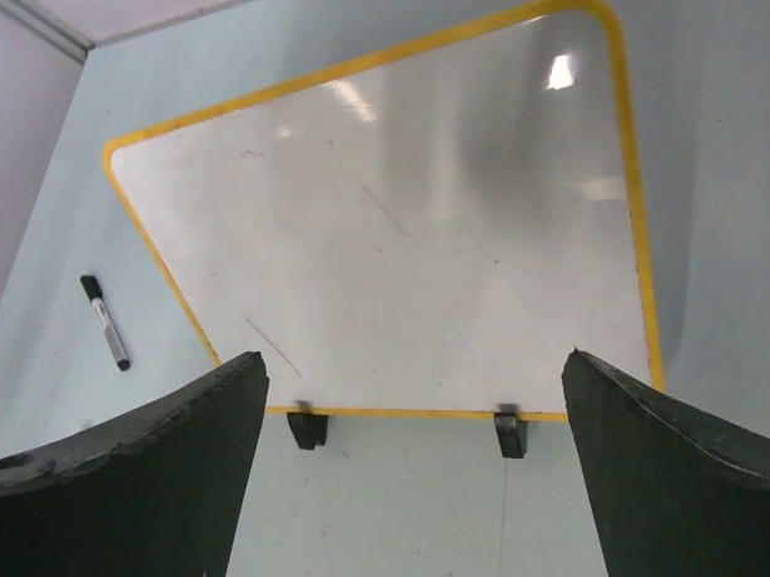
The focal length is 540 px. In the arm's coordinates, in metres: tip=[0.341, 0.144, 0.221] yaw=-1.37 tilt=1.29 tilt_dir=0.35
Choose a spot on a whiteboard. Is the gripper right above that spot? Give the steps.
Whiteboard: at (388, 208)
Going straight down, the gripper lands at: (570, 440)
Error right in the image ≈ -0.053 m
Error up in the image ≈ 0.102 m
Image right, in the arm's axes = (cos(yaw), sin(yaw)) = (cos(-1.37), sin(-1.37)) = (0.199, -0.980)
Image up, in the arm's axes = (-sin(yaw), cos(yaw)) = (0.980, 0.199)
Move = error right × image right + error up × image up = -0.053 × (0.199, -0.980) + 0.102 × (0.980, 0.199) = (0.089, 0.072) m
Target = tip + move = (0.341, 0.144) + (0.089, 0.072) = (0.430, 0.216) m
Distance to move = √(0.089² + 0.072²) = 0.114 m
Lined up (within 0.02 m)? 0.114 ≥ 0.02, so no
